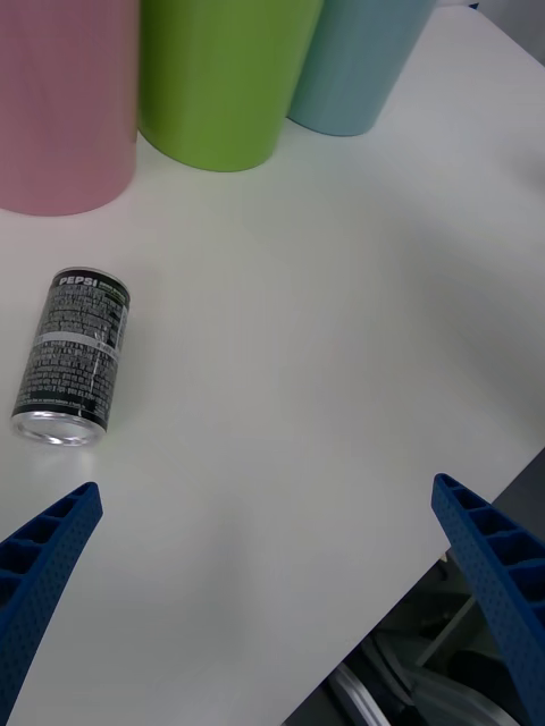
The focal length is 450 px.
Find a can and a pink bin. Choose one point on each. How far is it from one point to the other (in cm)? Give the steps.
Can: pixel (68, 381), depth ~ 25.2 cm
Pink bin: pixel (68, 92), depth ~ 28.1 cm
Difference across the image ~ 18.4 cm
Depth difference = 28.1 - 25.2 = 2.9 cm
Distance = sqrt(difference across the image**2 + depth difference**2) = sqrt(18.4**2 + 2.9**2) = 18.6 cm
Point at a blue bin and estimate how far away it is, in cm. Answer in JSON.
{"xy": [352, 61], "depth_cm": 43.8}
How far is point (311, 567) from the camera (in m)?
0.273
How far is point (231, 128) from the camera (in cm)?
39.6
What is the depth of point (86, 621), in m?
0.234
